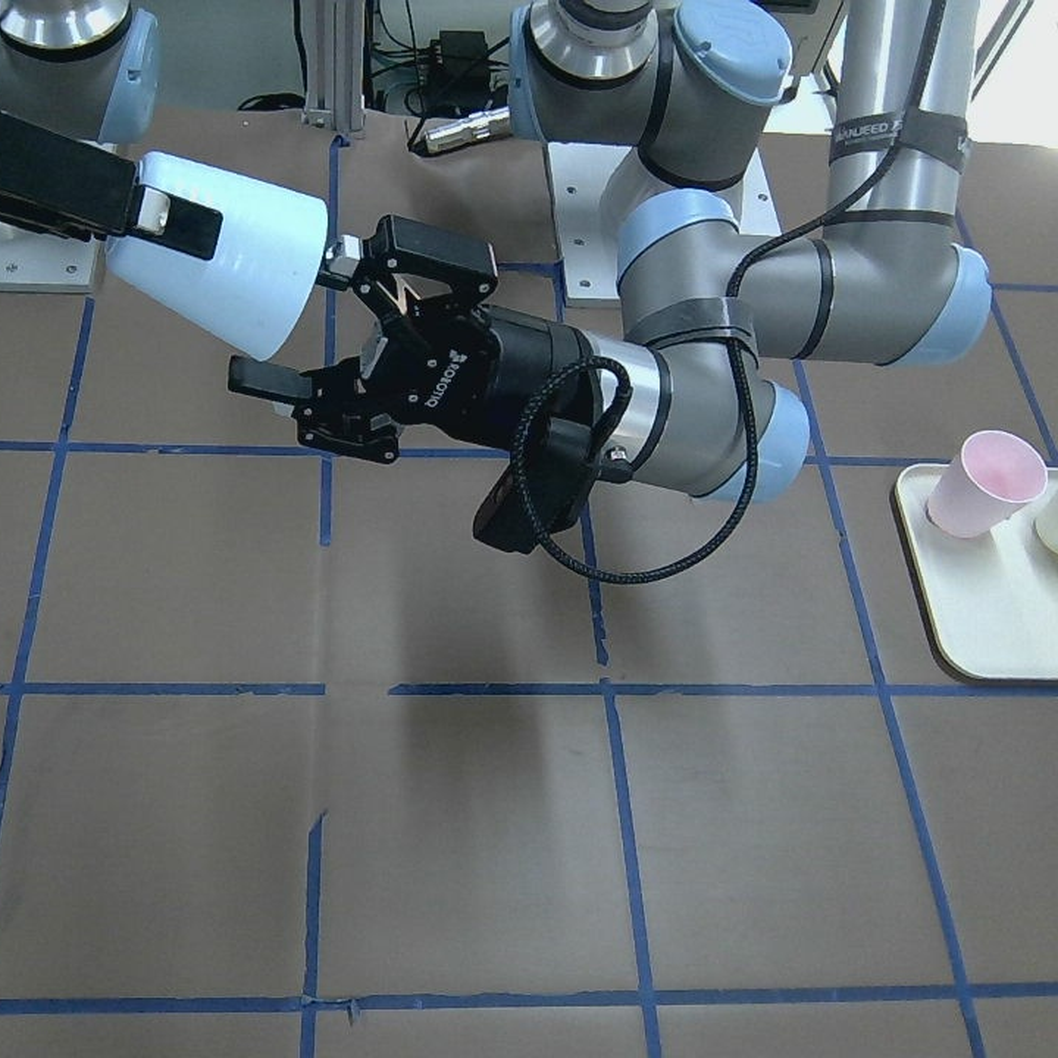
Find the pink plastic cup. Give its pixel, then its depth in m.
(994, 473), 0.939 m
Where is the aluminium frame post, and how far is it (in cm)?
(335, 30), 108.9 cm
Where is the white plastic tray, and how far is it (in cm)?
(1002, 607), 91.8 cm
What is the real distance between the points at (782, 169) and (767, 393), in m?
0.740
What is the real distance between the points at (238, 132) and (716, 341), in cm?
77.8
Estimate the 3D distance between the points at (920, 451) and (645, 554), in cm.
30.7
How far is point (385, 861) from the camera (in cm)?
78.4
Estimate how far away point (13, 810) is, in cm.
79.6
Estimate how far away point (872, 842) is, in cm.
80.8
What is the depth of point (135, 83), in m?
0.909
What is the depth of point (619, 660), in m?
0.876
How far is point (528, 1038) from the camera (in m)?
0.728
